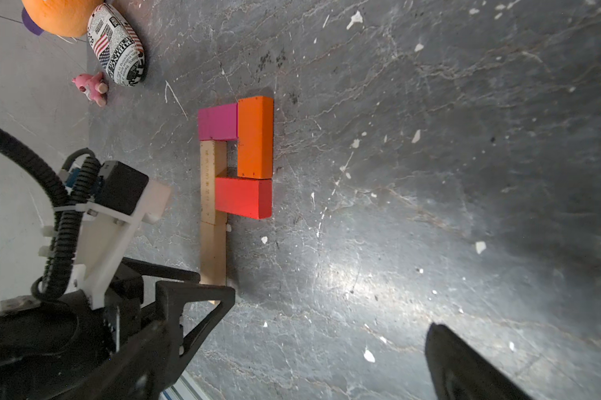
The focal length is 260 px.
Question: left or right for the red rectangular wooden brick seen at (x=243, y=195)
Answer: left

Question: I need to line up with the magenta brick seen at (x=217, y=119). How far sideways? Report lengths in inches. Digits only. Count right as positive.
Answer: -3.1

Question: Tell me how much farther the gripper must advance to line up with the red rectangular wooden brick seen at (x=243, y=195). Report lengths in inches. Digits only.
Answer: 5.2

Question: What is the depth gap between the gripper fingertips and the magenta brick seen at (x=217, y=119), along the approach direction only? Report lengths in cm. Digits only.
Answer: 17.4

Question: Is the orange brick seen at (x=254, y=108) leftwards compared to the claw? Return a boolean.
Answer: True

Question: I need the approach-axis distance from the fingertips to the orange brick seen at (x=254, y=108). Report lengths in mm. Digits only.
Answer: 148

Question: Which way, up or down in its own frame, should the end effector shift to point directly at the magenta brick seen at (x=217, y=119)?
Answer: up

